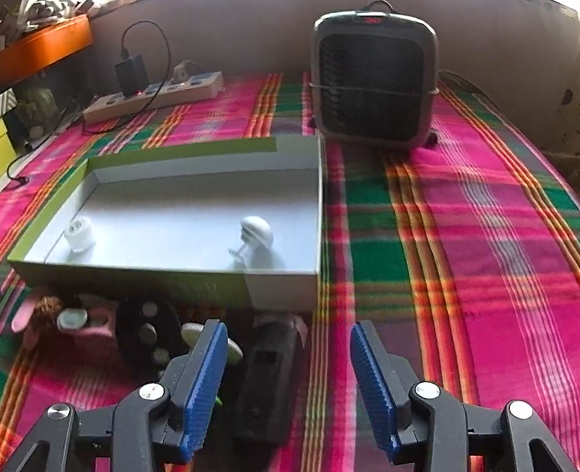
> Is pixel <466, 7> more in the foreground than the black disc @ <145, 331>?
no
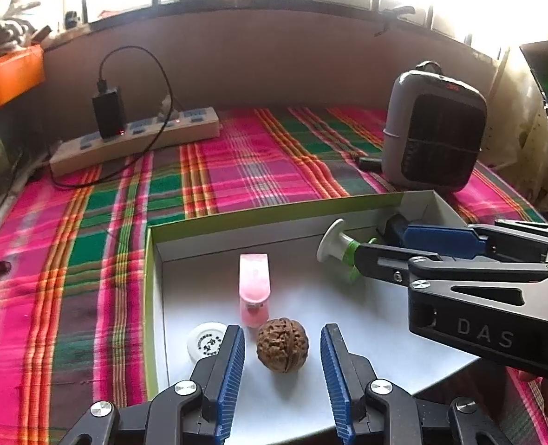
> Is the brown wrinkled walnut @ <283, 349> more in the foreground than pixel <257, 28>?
yes
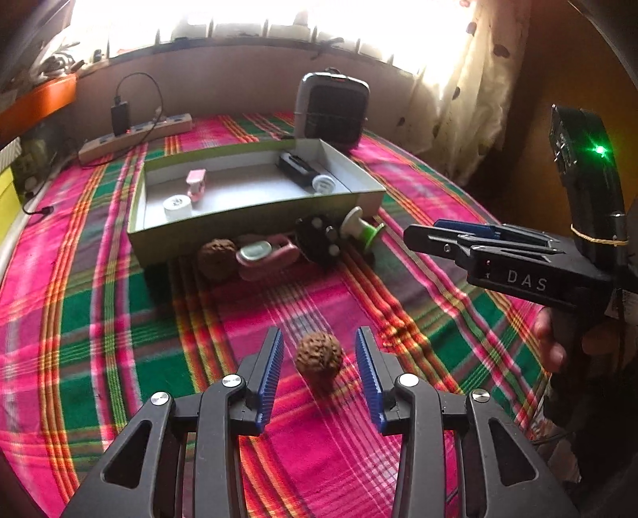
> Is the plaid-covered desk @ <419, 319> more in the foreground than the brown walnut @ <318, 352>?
no
